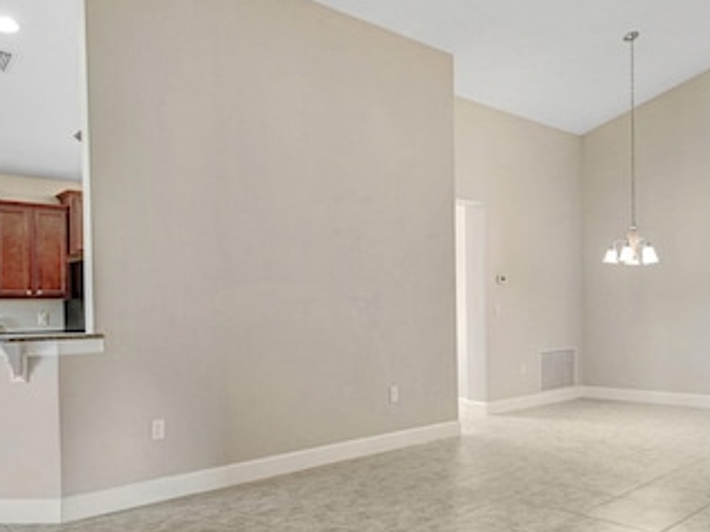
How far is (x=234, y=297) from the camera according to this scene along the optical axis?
4329 mm

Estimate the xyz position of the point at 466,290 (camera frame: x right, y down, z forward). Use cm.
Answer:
(128, 30, 718)

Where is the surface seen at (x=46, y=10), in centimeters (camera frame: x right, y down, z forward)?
(-197, -164, 441)

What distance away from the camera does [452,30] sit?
5.43 metres

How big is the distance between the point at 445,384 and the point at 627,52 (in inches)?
147

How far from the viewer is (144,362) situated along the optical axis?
3933 millimetres

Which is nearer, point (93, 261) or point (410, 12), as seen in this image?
point (93, 261)

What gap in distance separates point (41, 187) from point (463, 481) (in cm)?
545

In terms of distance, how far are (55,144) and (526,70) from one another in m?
4.54

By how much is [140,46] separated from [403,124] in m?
2.17

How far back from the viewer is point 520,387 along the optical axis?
7118 mm

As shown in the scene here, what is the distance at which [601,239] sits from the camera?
307 inches

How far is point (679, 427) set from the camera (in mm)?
5692

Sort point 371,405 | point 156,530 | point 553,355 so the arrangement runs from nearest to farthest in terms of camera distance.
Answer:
point 156,530
point 371,405
point 553,355

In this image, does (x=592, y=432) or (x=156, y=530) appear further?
(x=592, y=432)

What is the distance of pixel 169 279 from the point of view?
406 centimetres

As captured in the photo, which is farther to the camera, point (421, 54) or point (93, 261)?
point (421, 54)

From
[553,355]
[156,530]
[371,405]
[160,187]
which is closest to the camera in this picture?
[156,530]

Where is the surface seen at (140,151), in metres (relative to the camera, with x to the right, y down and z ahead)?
(-1.26, -0.67, 3.99)

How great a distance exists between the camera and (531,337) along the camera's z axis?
7.29m

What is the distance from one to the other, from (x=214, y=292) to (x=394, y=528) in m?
1.89

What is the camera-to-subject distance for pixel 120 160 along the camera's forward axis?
3.91 metres

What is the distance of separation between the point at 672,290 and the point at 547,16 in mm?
3585
